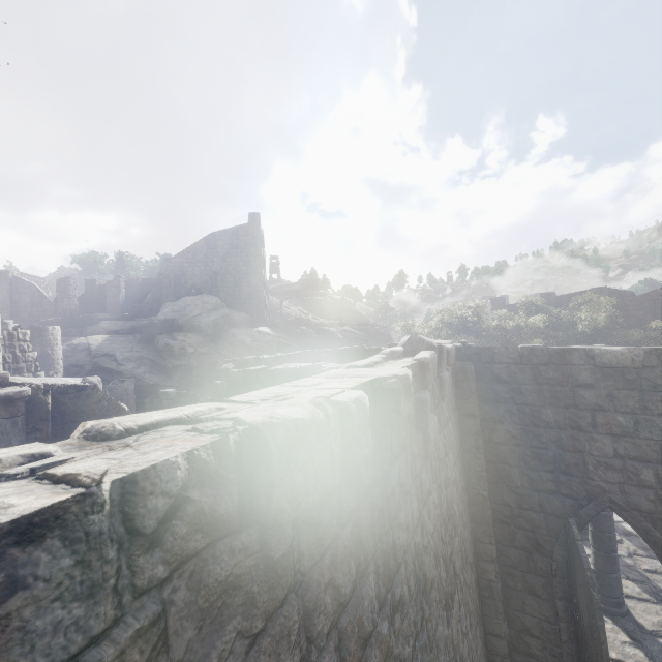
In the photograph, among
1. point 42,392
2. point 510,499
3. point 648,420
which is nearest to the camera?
point 648,420

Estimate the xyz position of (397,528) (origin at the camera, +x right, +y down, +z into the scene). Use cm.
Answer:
(55, 162, 271)

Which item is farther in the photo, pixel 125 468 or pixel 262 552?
pixel 262 552

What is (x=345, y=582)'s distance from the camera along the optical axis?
182 centimetres

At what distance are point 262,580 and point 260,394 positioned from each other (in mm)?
975

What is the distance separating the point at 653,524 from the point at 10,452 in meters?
8.55

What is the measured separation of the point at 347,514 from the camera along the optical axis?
188cm

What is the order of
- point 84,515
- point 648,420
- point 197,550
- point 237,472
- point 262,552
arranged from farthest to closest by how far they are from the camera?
1. point 648,420
2. point 262,552
3. point 237,472
4. point 197,550
5. point 84,515

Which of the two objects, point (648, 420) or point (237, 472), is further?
point (648, 420)

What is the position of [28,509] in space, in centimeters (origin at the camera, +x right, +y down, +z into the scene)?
(-59, 35, 65)

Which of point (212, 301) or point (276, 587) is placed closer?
point (276, 587)

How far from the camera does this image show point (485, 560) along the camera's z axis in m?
6.61

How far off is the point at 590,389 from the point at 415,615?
534cm

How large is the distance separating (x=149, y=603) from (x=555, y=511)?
7830mm

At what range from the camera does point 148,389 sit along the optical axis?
1003 inches

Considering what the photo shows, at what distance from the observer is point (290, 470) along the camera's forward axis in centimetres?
122

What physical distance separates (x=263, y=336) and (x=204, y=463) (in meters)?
30.4

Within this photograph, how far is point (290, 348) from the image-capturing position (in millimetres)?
31469

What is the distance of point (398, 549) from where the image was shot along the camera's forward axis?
2.69m

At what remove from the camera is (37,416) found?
26.3ft

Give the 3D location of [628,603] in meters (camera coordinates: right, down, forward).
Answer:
(7.77, 7.12, 8.65)

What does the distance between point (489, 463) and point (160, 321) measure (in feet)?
92.3

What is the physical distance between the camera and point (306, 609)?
146cm
